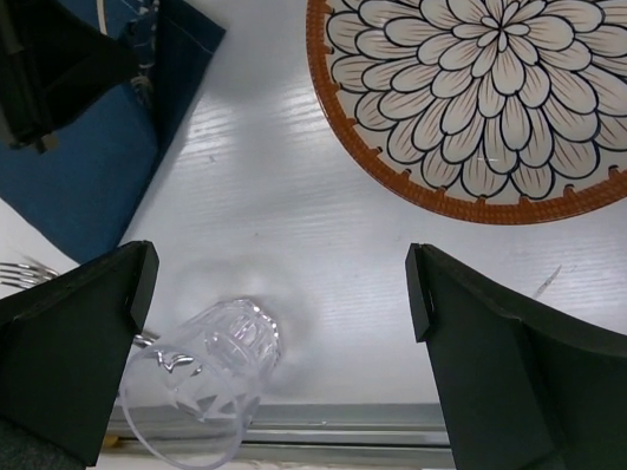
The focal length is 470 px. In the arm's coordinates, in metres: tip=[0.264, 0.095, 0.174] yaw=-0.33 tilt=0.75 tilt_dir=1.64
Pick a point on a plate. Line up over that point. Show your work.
Plate: pixel (488, 46)
Where the gripper would land: (376, 179)
Error right in the picture ~ 0.061 m
Error up in the picture ~ 0.078 m
Picture right, in the arm's axes = (cos(yaw), sin(yaw)) = (cos(-0.33), sin(-0.33)) = (0.946, -0.324)
Picture up, in the arm's axes = (-sin(yaw), cos(yaw)) = (0.324, 0.946)
Move = error right * picture right + error up * picture up = 0.061 * (0.946, -0.324) + 0.078 * (0.324, 0.946) = (0.083, 0.054) m
Goal = tip + move = (0.264, 0.095) + (0.083, 0.054) = (0.347, 0.149) m
Distance to move = sqrt(0.083**2 + 0.054**2) = 0.099 m
Already lined up (within 0.02 m)? 0.099 >= 0.02, so no
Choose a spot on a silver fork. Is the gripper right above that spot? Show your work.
Silver fork: pixel (15, 274)
Where the gripper would land: (376, 179)
Error right in the picture ~ -0.324 m
Error up in the picture ~ -0.104 m
Picture right, in the arm's axes = (cos(yaw), sin(yaw)) = (cos(-0.33), sin(-0.33)) = (0.946, -0.324)
Picture up, in the arm's axes = (-sin(yaw), cos(yaw)) = (0.324, 0.946)
Move = error right * picture right + error up * picture up = -0.324 * (0.946, -0.324) + (-0.104) * (0.324, 0.946) = (-0.340, 0.007) m
Goal = tip + move = (0.264, 0.095) + (-0.340, 0.007) = (-0.076, 0.102) m
Distance to move = sqrt((-0.340)**2 + 0.007**2) = 0.340 m
Lined up (within 0.02 m)? 0.340 >= 0.02, so no
